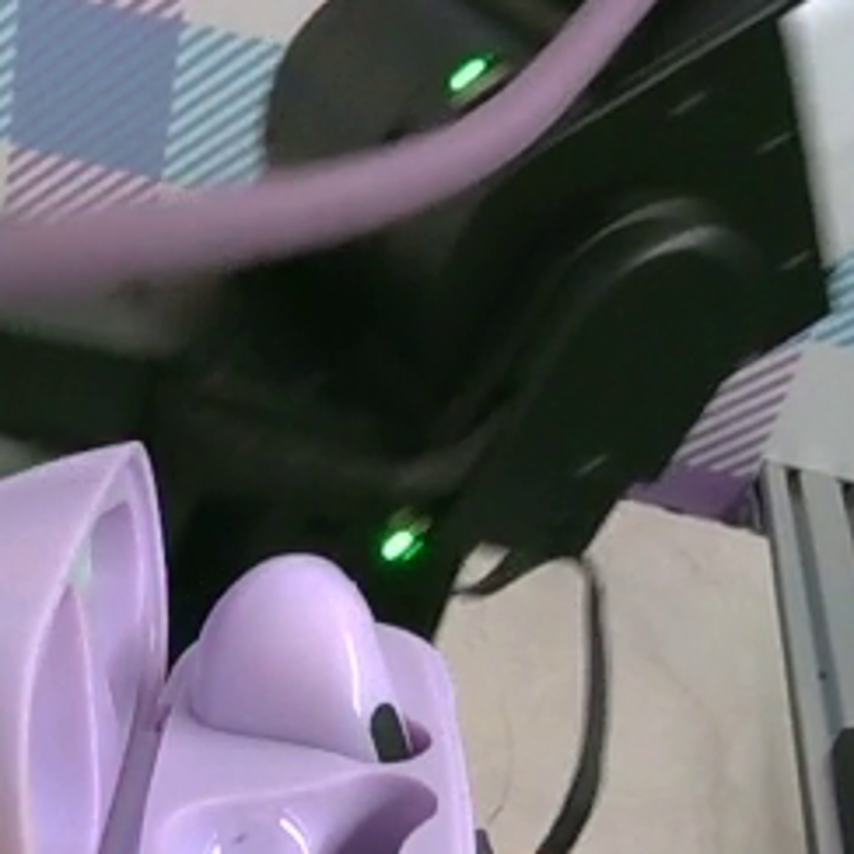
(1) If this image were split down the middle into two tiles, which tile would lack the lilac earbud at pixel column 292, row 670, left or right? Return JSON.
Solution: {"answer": "right"}
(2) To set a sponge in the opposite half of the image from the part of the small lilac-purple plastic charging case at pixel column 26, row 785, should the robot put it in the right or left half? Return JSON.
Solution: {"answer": "right"}
